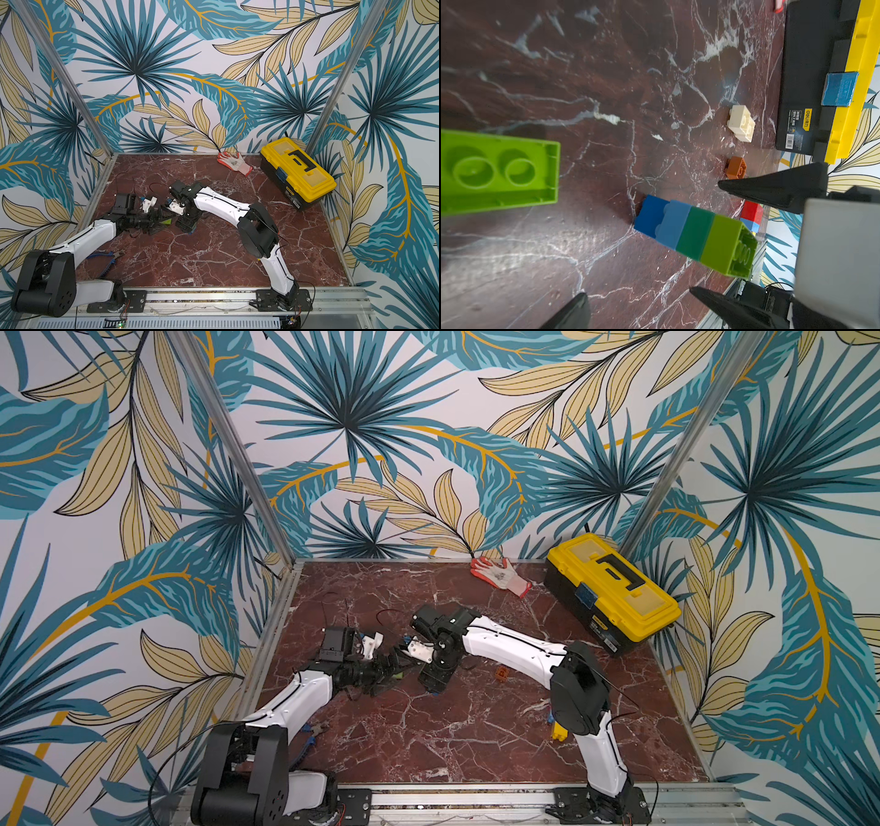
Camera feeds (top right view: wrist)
tool-frame planar TCP move to the green plate at (477,172)	3.7 inches to the left; 2.0 inches up
the green plate at (477,172) range from camera	3.5 inches
